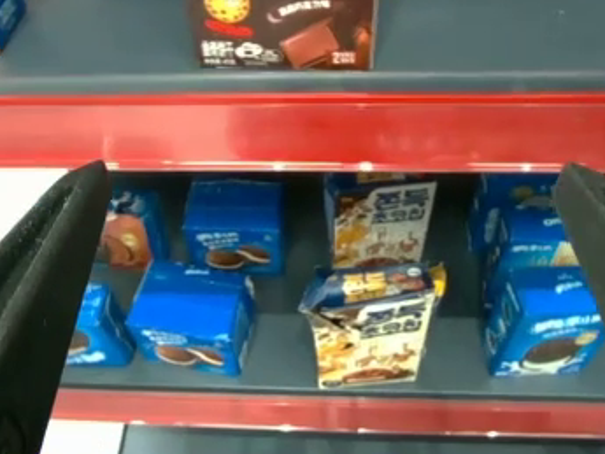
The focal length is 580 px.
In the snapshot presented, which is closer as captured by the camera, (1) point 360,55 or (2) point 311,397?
(1) point 360,55

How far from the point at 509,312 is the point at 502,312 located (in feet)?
0.064

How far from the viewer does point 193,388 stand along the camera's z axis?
568 millimetres

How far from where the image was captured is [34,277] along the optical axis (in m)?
0.092

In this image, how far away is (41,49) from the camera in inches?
10.68

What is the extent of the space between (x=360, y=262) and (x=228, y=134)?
0.412 m

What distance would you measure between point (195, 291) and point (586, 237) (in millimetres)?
460

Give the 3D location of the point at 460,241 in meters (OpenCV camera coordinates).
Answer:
(0.181, 0.016, 0.665)

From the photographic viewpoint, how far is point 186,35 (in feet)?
0.894

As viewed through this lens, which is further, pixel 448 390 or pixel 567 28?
pixel 448 390

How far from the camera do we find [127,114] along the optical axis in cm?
24.3

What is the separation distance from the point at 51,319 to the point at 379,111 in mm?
167

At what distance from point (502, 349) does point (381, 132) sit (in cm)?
38.8

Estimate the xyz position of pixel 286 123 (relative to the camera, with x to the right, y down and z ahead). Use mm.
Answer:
(-7, -43, 237)

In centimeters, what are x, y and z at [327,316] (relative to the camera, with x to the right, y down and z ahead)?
(2.0, 7.4, 47.8)

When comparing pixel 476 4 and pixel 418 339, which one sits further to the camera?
pixel 418 339

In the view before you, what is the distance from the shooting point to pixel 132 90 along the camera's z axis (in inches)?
9.70

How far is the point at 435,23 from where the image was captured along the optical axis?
0.980 feet

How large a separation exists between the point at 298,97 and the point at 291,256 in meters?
0.425

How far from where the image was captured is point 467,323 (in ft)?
2.014

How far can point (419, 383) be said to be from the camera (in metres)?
0.580
